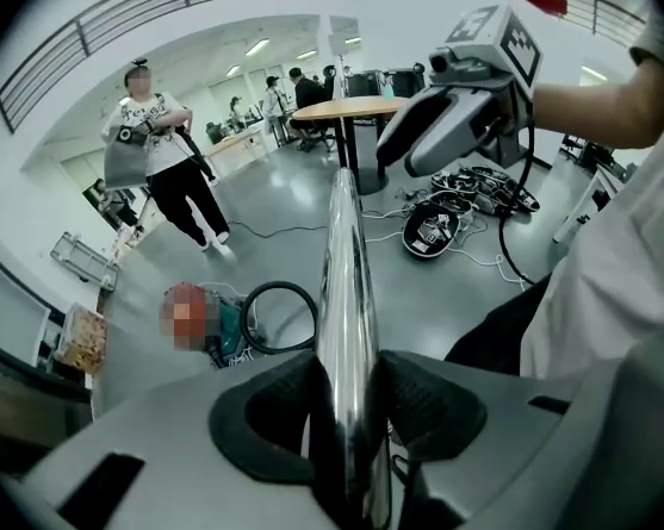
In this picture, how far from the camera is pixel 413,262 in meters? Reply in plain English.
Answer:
The estimated depth of pixel 413,262 from the camera is 1.119 meters.
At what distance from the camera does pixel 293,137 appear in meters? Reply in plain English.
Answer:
Relative to the camera, pixel 293,137 sits at a depth of 3.286 meters.
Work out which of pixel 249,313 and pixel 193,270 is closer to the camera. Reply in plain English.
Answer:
Weighing pixel 249,313 against pixel 193,270 for camera distance, the nearer is pixel 249,313.
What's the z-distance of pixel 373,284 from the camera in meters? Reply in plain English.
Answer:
Pixel 373,284 has a depth from the camera of 1.084 meters.
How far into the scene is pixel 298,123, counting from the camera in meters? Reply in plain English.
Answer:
In camera coordinates, pixel 298,123 has a depth of 2.280 meters.
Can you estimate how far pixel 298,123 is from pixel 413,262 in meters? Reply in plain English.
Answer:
The actual distance between pixel 413,262 and pixel 298,123 is close to 2.623 meters.
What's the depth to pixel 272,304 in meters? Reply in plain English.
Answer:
Looking through the camera, pixel 272,304 is about 1.118 meters away.
